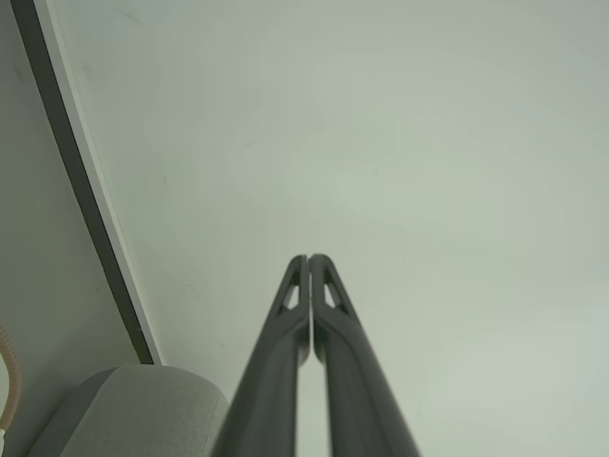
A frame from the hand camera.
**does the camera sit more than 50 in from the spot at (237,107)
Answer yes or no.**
No.

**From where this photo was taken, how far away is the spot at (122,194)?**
Approximately 26.9 in.

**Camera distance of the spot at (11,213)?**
Approximately 21.1 in.

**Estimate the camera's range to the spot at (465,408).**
Approximately 39.3 in.

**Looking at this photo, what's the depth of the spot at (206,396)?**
Approximately 24.9 in.

